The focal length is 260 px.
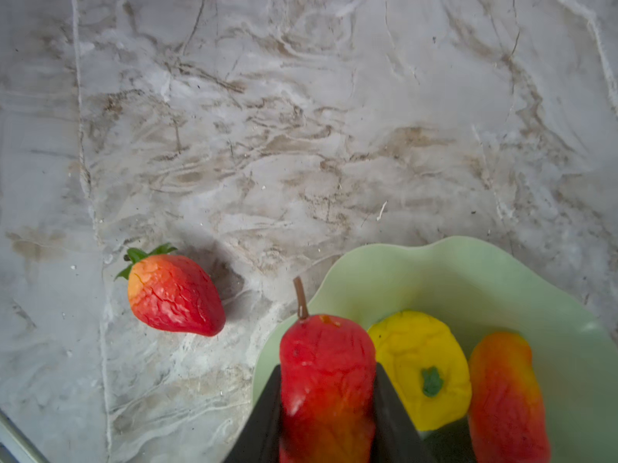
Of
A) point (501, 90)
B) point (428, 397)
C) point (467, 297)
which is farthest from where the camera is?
point (501, 90)

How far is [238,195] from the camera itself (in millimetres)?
247

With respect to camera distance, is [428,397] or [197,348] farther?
[197,348]

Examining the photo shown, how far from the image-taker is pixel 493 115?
0.232 metres

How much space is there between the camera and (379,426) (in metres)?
0.061

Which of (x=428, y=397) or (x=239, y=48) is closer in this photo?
(x=428, y=397)

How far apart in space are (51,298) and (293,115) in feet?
0.876

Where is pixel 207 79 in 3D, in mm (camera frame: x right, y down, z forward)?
(-103, -147, 275)

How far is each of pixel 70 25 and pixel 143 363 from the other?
1.154ft

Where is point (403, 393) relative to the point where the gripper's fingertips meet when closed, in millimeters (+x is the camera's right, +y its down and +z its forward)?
(46, 34, 45)

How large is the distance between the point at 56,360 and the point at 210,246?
6.00 inches

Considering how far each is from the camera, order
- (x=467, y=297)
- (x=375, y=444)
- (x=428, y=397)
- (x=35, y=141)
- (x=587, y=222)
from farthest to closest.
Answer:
1. (x=35, y=141)
2. (x=587, y=222)
3. (x=467, y=297)
4. (x=428, y=397)
5. (x=375, y=444)

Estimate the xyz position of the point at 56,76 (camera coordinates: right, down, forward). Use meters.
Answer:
(-0.267, -0.155, 0.297)

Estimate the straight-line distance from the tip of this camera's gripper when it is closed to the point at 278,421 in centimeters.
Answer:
3.2

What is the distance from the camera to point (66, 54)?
30.2 cm

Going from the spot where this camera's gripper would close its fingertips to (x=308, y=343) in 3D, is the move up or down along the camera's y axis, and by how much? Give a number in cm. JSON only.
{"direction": "up", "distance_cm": 2.0}

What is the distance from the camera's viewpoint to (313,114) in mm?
254

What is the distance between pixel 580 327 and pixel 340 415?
17.3 centimetres

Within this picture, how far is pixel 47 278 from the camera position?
25.4cm

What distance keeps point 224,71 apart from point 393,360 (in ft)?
0.956

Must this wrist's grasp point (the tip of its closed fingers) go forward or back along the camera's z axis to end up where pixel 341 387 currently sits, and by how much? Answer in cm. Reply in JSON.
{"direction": "back", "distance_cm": 2.9}

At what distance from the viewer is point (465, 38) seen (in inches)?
9.87

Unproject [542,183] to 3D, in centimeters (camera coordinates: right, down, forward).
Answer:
(20.8, -4.0, 21.5)

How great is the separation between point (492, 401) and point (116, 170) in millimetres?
345

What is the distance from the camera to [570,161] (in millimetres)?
216

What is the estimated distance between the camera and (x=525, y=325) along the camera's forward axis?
160 millimetres

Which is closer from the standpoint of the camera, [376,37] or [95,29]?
[376,37]
